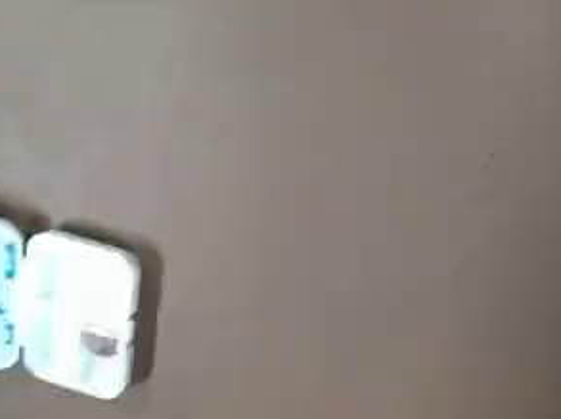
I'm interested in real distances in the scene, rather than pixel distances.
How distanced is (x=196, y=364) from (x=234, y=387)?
0.03 m

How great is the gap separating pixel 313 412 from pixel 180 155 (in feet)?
0.63

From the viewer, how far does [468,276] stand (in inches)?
17.56

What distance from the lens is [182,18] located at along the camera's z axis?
1.505 feet

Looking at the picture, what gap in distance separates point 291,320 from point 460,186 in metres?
0.14

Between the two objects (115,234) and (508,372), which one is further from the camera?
(115,234)

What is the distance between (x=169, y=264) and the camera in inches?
19.85

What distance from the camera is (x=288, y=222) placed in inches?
18.58

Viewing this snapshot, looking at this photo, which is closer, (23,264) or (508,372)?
(508,372)

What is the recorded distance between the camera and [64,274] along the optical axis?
0.51 meters

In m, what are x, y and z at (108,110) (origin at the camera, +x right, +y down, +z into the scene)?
(-0.104, -0.060, 0.488)

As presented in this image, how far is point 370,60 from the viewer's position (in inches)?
17.01

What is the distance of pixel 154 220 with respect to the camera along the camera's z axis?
49.9cm

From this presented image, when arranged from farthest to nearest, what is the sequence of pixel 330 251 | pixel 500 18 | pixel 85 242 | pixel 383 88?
pixel 85 242
pixel 330 251
pixel 383 88
pixel 500 18

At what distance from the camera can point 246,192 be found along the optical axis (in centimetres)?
47.5

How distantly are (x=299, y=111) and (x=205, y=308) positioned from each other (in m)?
0.15

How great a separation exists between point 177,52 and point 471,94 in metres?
0.17

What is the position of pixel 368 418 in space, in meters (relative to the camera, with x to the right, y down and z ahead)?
(0.059, 0.142, 0.491)

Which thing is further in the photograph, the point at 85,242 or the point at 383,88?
the point at 85,242

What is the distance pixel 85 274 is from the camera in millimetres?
510

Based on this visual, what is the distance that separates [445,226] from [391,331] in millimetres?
79

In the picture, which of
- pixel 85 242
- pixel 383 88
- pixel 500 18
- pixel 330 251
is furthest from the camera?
pixel 85 242

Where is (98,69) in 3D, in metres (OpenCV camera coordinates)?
(-0.108, -0.083, 0.483)
